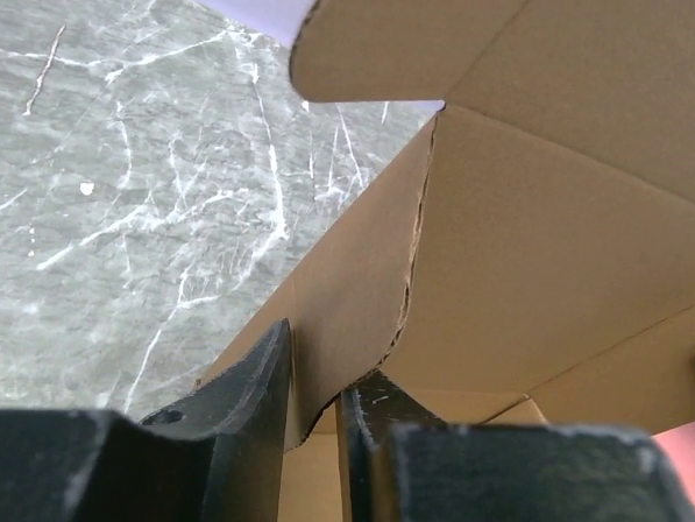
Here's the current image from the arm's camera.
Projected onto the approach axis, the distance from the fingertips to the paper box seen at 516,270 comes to 5 cm.
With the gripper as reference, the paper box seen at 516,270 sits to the right.
